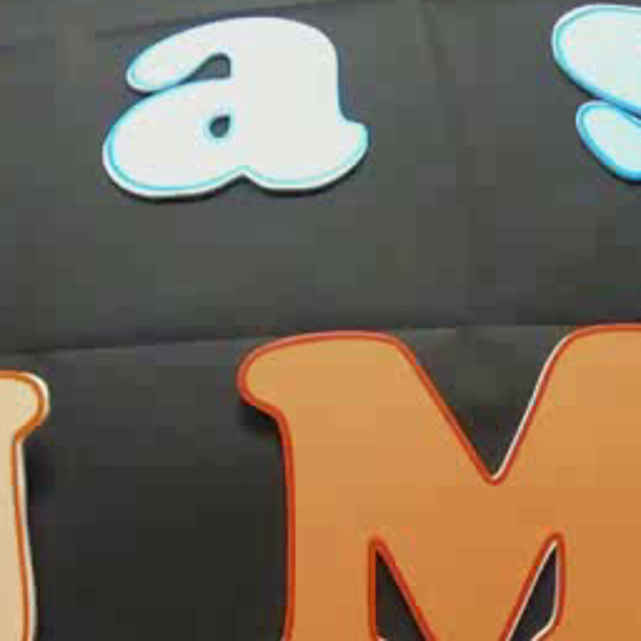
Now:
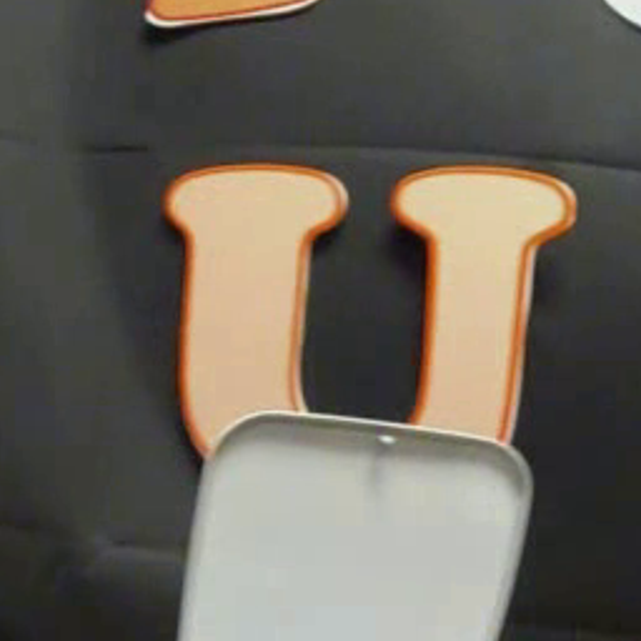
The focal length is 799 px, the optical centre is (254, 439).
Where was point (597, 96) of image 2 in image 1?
[92, 277]
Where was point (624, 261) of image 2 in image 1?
[122, 435]
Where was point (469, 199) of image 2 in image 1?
out of view
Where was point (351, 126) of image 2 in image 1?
out of view
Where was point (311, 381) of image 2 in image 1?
out of view
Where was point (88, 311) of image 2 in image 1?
out of view
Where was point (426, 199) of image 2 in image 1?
out of view
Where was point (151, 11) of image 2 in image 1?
out of view
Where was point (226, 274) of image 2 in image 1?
out of view
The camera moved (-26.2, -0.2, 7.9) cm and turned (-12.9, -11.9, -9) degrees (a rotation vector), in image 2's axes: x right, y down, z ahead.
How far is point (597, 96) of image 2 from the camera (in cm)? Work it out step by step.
In image 1: (92, 277)
Lens distortion: too large to triangulate
Depth ≈ 59.5 cm
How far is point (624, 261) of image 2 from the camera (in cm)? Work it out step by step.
In image 1: (122, 435)
Lens distortion: too large to triangulate
Depth ≈ 58.3 cm
